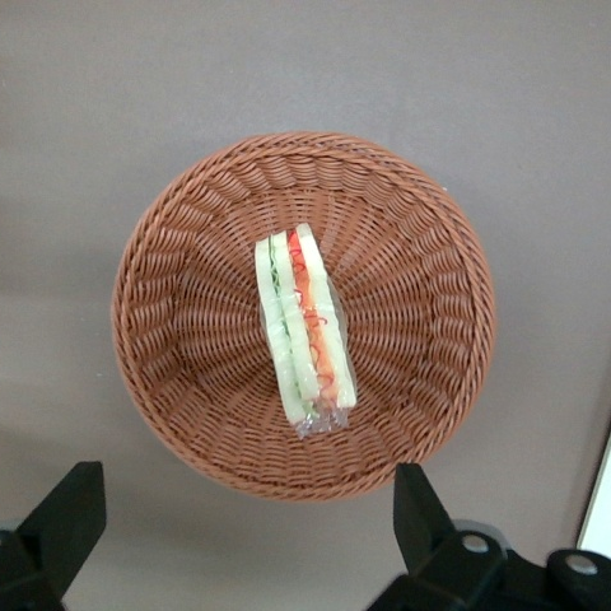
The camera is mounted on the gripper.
Find the sandwich. Give the pixel, then the depth in inches. If something is missing from the image, reply missing.
Answer:
(307, 330), 13 inches
What does the basket at (161, 320) measure across in inches? Round it. If something is missing from the image, reply missing.
Answer:
Approximately 11 inches.
